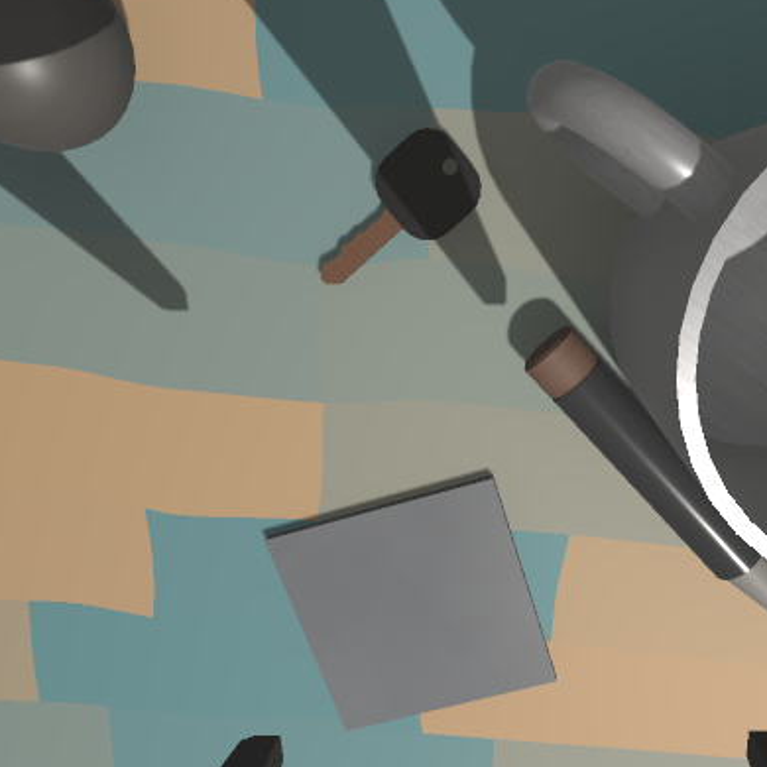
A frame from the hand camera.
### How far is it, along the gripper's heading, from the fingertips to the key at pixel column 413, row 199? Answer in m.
0.096 m ahead.

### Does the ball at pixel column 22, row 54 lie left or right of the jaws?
For the ball at pixel column 22, row 54, it's left.

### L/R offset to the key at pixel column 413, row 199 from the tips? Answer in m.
0.024 m to the left.

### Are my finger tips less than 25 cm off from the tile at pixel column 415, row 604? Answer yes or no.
Yes

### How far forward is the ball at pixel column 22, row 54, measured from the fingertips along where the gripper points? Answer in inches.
The ball at pixel column 22, row 54: 2.4 in.

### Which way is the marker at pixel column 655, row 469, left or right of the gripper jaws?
Easy: right.

